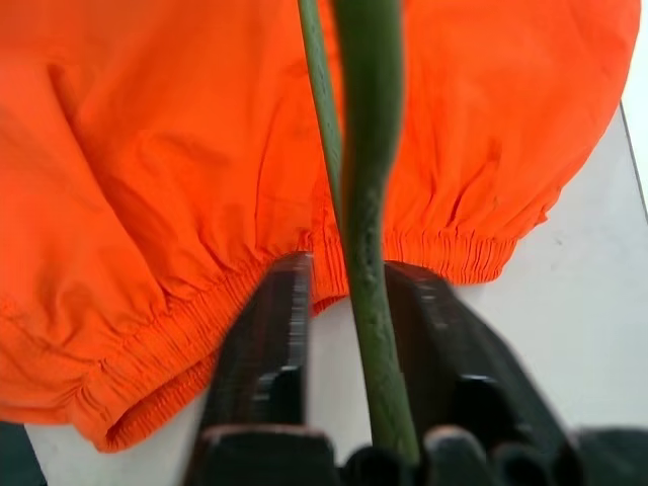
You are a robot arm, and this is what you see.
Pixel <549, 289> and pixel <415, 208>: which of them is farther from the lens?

pixel <549, 289>

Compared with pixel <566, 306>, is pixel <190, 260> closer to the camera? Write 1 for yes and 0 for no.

1

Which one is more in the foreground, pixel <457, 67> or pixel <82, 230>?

pixel <82, 230>

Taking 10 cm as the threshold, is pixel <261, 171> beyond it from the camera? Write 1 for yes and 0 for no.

1

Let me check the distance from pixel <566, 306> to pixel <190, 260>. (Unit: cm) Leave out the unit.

18.8

